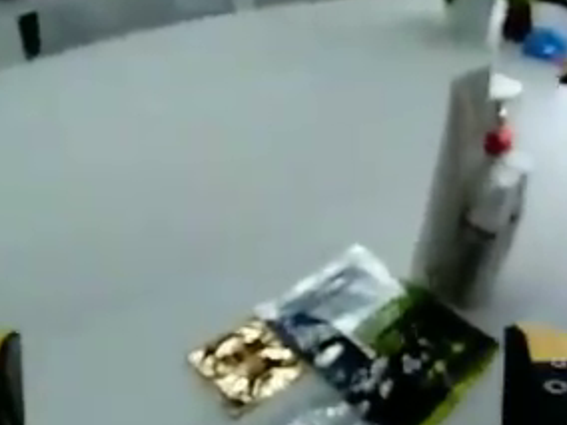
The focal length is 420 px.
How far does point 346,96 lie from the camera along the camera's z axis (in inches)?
25.84

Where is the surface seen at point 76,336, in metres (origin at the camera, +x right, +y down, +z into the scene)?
(-0.160, 0.103, 0.299)

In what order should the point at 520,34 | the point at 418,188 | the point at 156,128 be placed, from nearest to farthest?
the point at 418,188 < the point at 156,128 < the point at 520,34

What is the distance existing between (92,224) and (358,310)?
274mm

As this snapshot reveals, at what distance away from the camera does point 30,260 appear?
36.0 centimetres

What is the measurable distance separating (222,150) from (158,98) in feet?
0.72

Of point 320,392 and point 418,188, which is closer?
point 320,392

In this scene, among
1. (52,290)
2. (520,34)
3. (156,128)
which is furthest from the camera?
(520,34)

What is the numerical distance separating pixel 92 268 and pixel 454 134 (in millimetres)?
316

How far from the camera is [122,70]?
78.8 cm

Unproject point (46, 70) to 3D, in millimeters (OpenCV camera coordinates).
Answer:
(-537, -310, 816)

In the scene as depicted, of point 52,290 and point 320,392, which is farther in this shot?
point 52,290

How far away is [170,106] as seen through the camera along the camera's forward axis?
2.078 ft

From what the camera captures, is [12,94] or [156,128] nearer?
[156,128]

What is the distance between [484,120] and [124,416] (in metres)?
0.31

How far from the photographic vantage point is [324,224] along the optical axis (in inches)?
16.20

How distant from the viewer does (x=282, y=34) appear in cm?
96.2

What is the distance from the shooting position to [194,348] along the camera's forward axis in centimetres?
29.9

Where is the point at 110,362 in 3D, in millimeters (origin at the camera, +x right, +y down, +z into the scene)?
(-124, 115, 283)

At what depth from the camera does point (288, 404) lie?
0.27m

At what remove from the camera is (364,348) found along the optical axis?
0.29 m

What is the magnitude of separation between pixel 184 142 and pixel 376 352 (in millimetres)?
372

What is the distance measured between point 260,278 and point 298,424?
136 mm
